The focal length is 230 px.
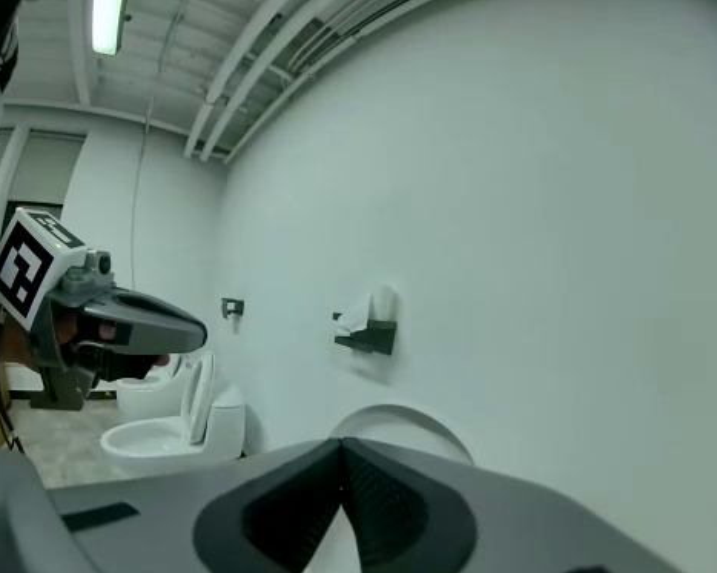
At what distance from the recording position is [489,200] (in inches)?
20.67

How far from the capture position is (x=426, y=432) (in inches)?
13.86

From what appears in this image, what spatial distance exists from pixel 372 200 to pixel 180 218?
2341mm

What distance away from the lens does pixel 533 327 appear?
41.9 cm

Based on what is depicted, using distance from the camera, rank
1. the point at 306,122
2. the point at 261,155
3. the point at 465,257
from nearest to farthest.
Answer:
the point at 465,257, the point at 306,122, the point at 261,155

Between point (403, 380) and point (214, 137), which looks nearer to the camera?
point (403, 380)

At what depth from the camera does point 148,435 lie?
76.8 centimetres

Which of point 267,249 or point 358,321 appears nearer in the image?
point 358,321

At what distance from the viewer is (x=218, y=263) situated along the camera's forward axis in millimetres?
1996

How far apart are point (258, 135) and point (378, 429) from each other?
2297mm

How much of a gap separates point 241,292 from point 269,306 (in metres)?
0.440

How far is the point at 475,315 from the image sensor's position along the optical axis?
0.507 metres

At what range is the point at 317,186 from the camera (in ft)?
3.345

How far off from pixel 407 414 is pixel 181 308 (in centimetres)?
255.6

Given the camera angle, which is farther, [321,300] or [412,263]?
[321,300]

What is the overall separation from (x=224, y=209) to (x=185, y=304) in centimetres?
107.5

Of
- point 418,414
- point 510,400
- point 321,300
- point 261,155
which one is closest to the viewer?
point 418,414

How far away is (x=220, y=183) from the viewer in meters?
2.363

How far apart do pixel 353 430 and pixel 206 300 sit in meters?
2.400

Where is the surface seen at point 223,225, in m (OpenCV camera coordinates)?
(-1.294, -0.633, 2.043)

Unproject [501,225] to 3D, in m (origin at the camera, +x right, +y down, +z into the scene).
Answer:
(0.329, -0.149, 0.499)

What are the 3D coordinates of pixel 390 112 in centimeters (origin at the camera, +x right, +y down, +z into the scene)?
(12.7, -65.3, 78.9)

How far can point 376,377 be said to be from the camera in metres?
0.654
